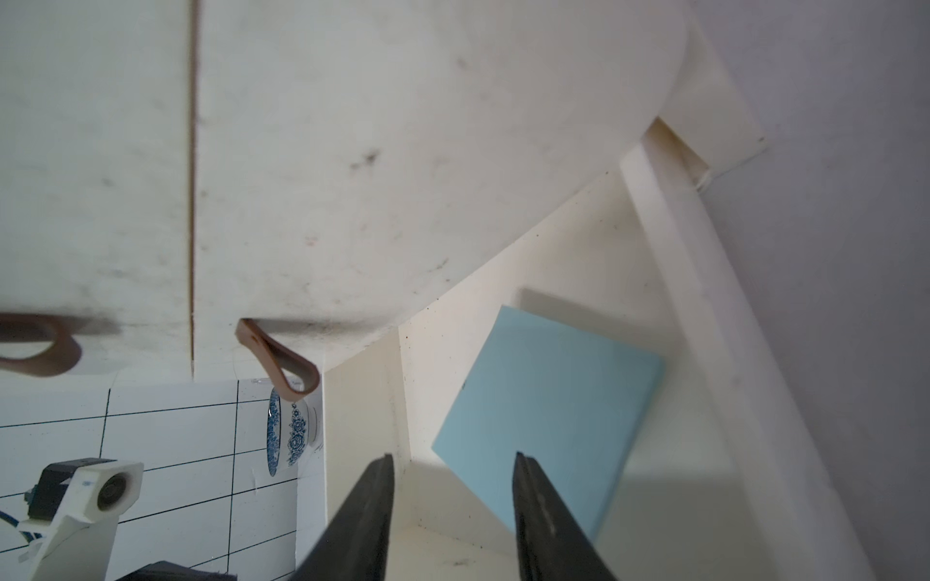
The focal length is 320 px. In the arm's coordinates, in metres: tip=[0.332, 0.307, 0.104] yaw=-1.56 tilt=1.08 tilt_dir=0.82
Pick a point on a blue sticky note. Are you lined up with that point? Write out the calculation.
Blue sticky note: pixel (548, 417)
Where the gripper would land if lowered vertically: (579, 444)
Error right in the picture ~ -0.014 m
Error up in the picture ~ 0.007 m
Picture right, in the arm's axes = (cos(yaw), sin(yaw)) = (cos(-1.56), sin(-1.56)) = (0.011, -1.000)
Picture up, in the arm's axes = (-sin(yaw), cos(yaw)) = (1.000, 0.011)
Move = error right * picture right + error up * picture up = -0.014 * (0.011, -1.000) + 0.007 * (1.000, 0.011) = (0.007, 0.014) m
New position = tip + move = (0.332, 0.307) + (0.007, 0.014) = (0.339, 0.321) m
Length of the move = sqrt(0.007**2 + 0.014**2) = 0.016 m
Lined up (within 0.02 m)? 0.016 < 0.02, so yes
